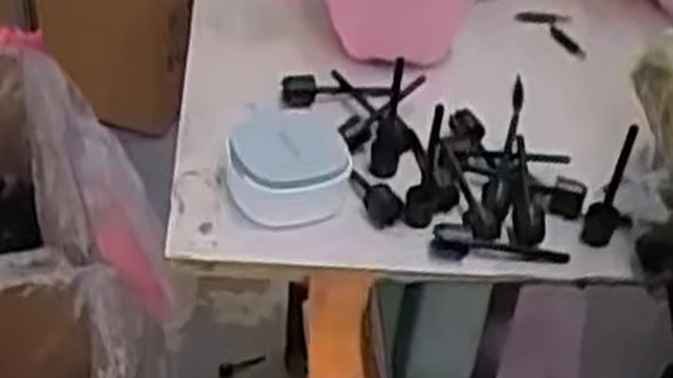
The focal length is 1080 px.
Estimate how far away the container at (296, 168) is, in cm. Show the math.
Opposite edges: (224, 168), (352, 168)
True size ≈ 5.9 cm
Apparent size = 352 − 224 = 128 px
Distance = focal length × true size / apparent size = 1080 × 5.9 / 128 = 49.8 cm
